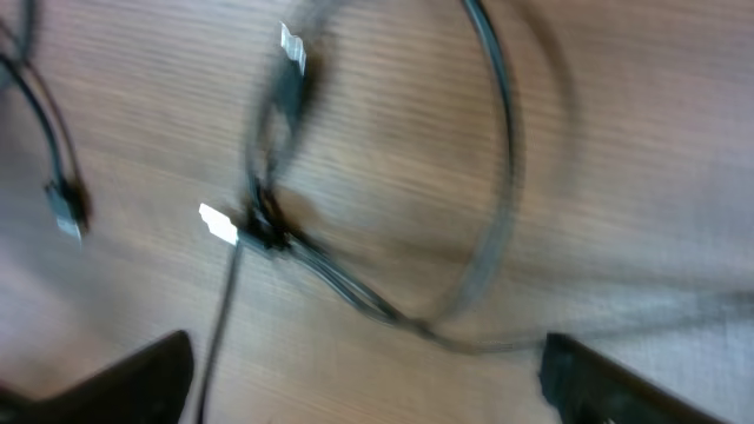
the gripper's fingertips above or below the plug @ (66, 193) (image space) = below
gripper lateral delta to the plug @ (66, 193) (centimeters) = left: 14
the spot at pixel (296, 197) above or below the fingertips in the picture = above
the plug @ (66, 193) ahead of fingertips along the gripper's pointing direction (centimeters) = 9
